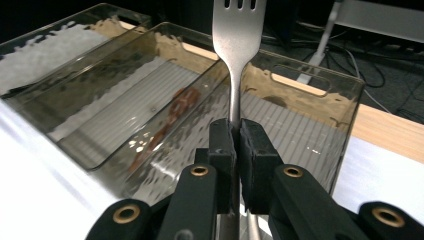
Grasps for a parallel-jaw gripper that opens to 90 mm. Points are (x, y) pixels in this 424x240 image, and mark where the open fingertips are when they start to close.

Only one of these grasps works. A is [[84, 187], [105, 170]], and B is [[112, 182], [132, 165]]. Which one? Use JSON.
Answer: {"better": "A", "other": "misses"}

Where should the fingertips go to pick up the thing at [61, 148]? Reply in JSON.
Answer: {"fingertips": [[67, 170], [85, 154]]}

